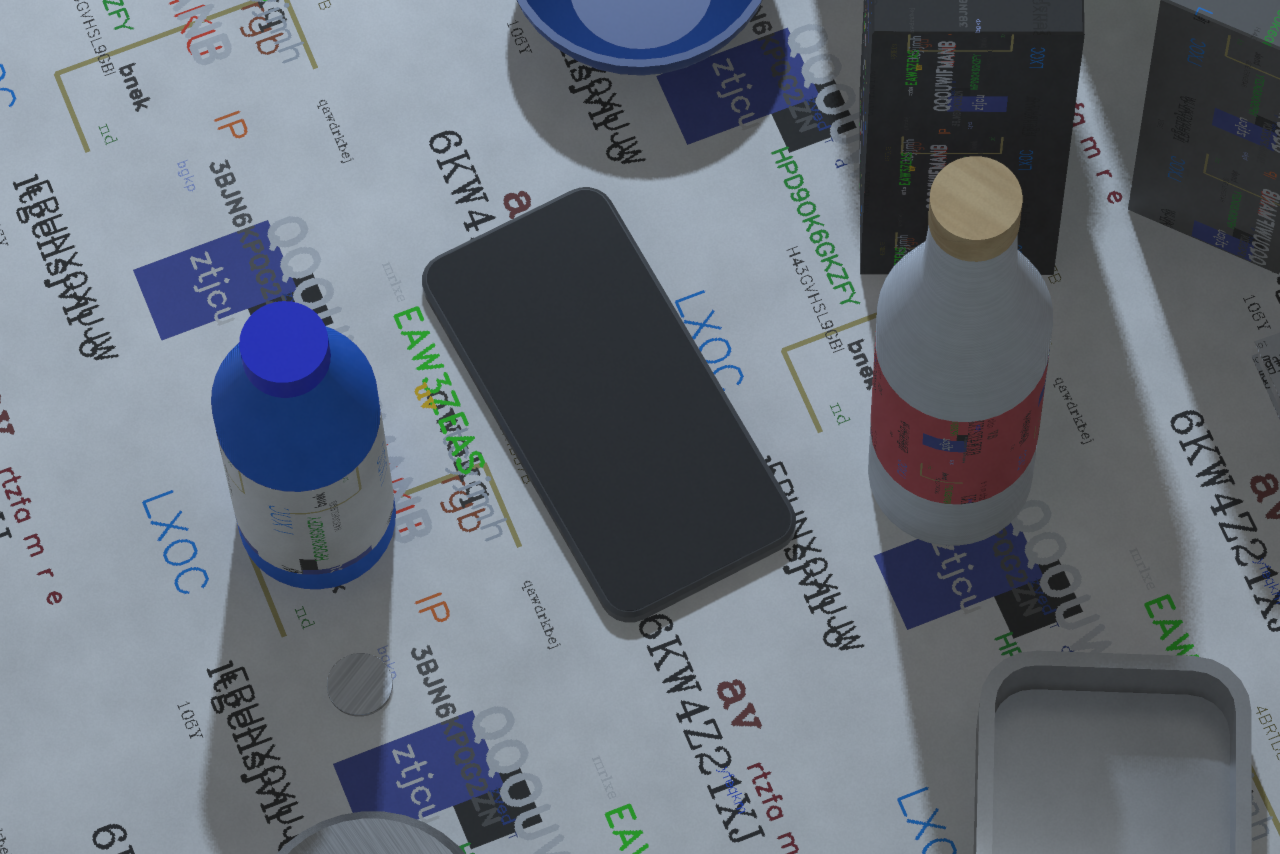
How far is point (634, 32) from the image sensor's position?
2.046 metres

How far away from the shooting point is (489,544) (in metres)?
1.971

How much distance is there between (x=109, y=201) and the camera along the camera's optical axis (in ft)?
6.648

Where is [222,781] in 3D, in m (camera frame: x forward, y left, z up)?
(1.937, 0.148, -0.126)

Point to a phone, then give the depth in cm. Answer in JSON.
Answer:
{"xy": [608, 404], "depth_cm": 198.2}

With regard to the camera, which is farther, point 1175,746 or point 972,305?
point 1175,746

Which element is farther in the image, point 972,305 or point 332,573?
point 332,573

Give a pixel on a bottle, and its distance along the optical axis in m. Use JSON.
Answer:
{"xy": [960, 365], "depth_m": 1.830}

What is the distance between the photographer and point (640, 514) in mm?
1965

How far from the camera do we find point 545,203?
201.5cm

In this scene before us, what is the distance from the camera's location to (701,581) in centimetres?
195.6

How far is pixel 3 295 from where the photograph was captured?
79.22 inches

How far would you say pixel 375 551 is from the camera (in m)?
1.959

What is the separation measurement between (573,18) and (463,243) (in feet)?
0.333

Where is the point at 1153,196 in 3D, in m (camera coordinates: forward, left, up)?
(1.998, -0.188, 0.085)

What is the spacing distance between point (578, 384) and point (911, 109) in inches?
7.17

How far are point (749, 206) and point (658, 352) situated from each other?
0.071 metres

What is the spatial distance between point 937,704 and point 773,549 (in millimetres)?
82
